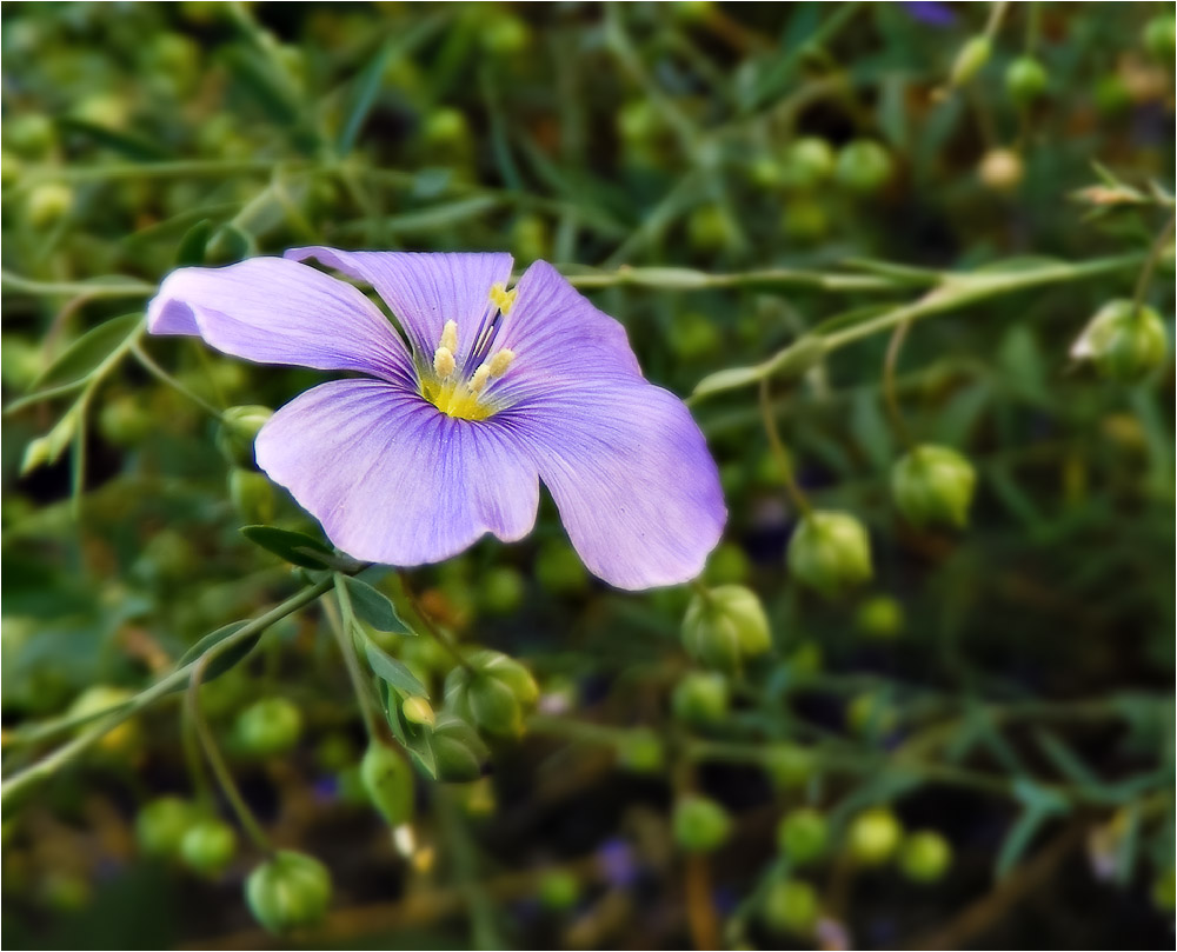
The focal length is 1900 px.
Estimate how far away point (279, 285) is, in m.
0.111
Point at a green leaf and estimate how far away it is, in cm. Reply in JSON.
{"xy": [88, 352], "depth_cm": 12.9}
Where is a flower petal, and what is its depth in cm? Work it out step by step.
Location: (397, 472)
Edge pixels: (258, 434), (533, 510)
Size in pixels = √((533 - 258)² + (510 - 434)²) = 285 px
Actual size ≈ 1.6 cm
Depth = focal length × actual size / size in pixels = 1900 × 1.6 / 285 = 10.7 cm
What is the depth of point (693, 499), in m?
0.112
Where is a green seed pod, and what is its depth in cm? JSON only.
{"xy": [492, 693], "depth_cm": 11.5}
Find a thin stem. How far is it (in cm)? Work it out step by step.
Location: (220, 760)
Edge pixels: (192, 671), (267, 852)
Size in pixels = √((267 - 192)² + (852 - 671)²) = 196 px
Actual size ≈ 1.2 cm
Depth = focal length × actual size / size in pixels = 1900 × 1.2 / 196 = 11.6 cm
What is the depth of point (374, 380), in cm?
11.7
